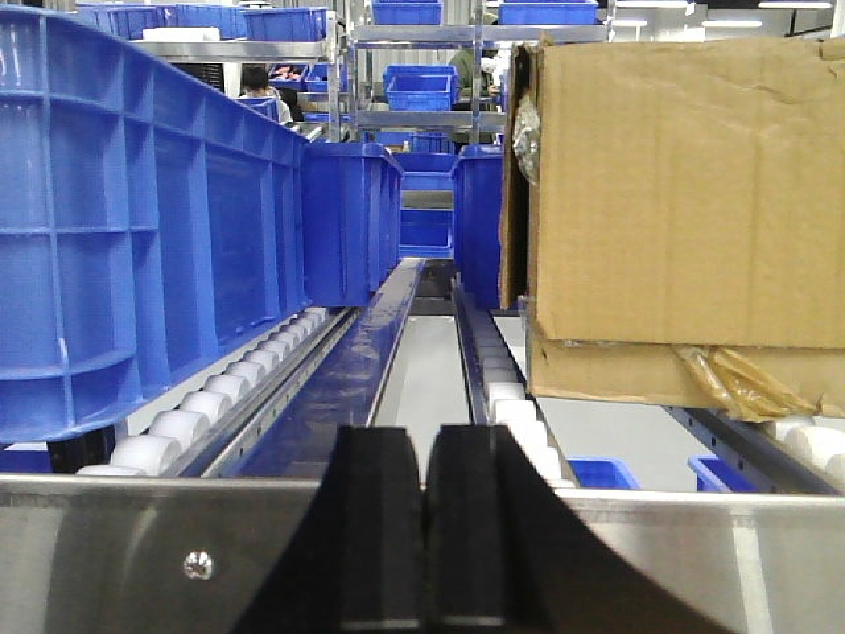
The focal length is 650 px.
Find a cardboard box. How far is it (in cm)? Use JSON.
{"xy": [680, 213], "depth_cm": 33.9}
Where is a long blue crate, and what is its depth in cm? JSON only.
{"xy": [134, 225], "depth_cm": 29.8}
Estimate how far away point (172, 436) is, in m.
0.303
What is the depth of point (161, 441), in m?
0.292
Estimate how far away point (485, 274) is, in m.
0.684
